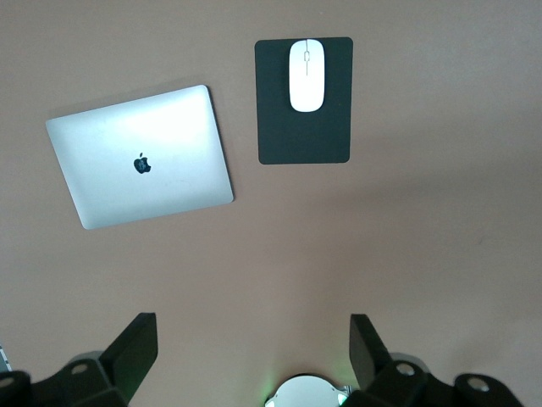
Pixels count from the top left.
(1) Does a 50 centimeters opening suffice to grasp the silver laptop across its width? Answer yes or no.
Solution: yes
(2) Determine the physical width of the mouse located at (307, 64). I need it in centimeters. Number only.
Solution: 5.7
(3) Please tell me how long the mouse located at (307, 64) is. I need it in centimeters. Number only.
Solution: 11.3
(4) So how long's the silver laptop? I need it in centimeters. Number only.
Solution: 30.6
(5) Can you estimate how far the silver laptop located at (141, 158) is from the mouse located at (307, 64)? I need it in centimeters. Number only.
Solution: 33.8
